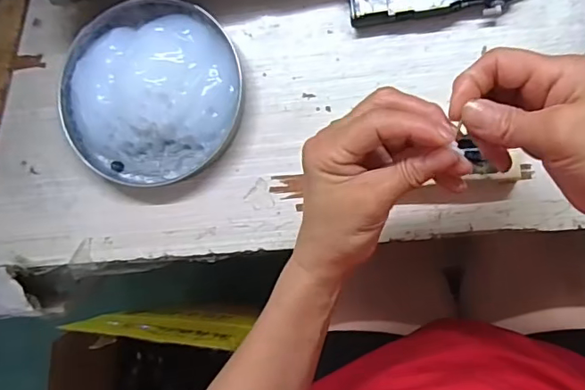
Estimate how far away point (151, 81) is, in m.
0.377
